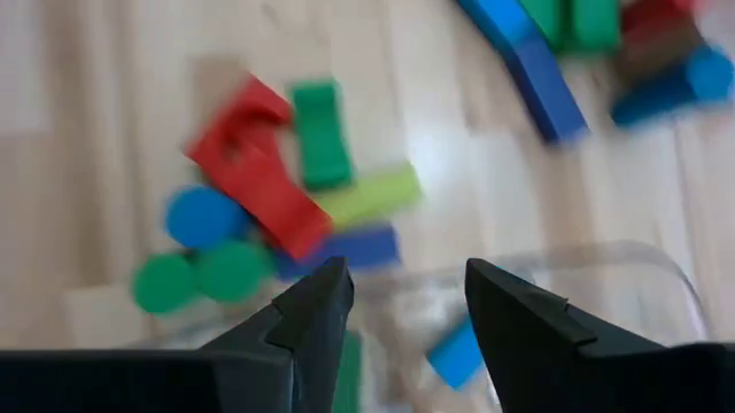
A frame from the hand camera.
Q1. Scrolling through this picture from its upper end, which of the green block at (315, 95) or the small blue block at (208, 218) do you come across first?
A1. The green block

Q2. Which half of a mirrored copy of this photo contains the small blue block at (208, 218), left or right?
A2. Right

Q3. If the image is revealed gradually from the bottom up, which of the green block at (315, 95) or the small blue block at (208, 218) appears first?
A3. The small blue block

